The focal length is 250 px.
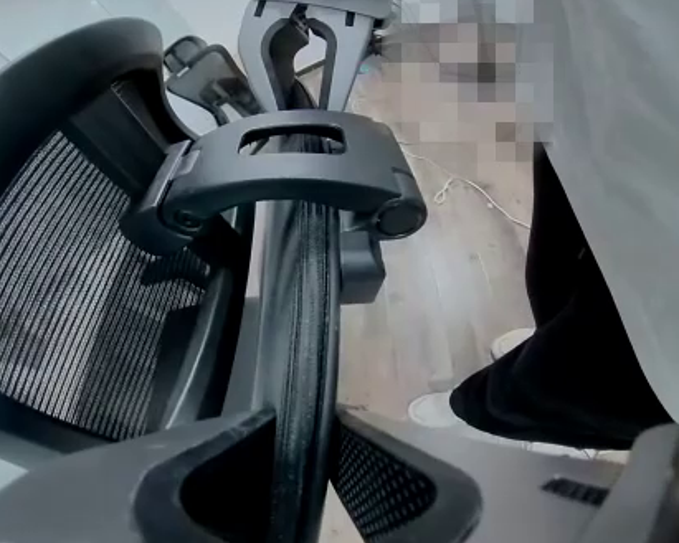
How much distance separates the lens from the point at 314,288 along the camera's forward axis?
0.109m

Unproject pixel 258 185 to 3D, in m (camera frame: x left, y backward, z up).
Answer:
(0.038, -0.115, 0.043)

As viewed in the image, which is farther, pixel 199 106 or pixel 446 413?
pixel 199 106

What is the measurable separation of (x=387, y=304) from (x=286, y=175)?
2.937 ft

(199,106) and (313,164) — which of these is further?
(199,106)

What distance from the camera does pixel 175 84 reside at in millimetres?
1143

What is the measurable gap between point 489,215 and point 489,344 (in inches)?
21.37

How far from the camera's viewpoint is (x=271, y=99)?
182 mm

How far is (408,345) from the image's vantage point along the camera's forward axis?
859 millimetres

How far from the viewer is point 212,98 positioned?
1353 millimetres

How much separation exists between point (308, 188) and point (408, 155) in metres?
1.429

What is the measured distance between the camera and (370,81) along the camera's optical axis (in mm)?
2044

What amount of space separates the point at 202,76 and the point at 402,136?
4.107 feet

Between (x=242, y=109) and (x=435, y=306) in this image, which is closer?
(x=435, y=306)

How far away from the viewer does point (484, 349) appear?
76.7 centimetres

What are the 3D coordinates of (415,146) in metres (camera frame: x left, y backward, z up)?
(-0.447, -1.374, 0.725)

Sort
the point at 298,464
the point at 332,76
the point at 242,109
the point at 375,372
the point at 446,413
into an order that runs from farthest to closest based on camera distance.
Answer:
the point at 242,109 > the point at 375,372 > the point at 446,413 > the point at 332,76 > the point at 298,464

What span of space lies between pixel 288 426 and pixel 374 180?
0.119m

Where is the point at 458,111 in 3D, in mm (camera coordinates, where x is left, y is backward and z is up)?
(-768, -1409, 1014)

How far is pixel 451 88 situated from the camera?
5.166 feet

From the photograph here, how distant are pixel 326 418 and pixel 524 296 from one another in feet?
3.201

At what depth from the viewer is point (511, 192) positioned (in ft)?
3.315

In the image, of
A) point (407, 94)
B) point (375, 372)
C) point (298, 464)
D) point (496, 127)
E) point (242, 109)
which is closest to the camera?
point (298, 464)
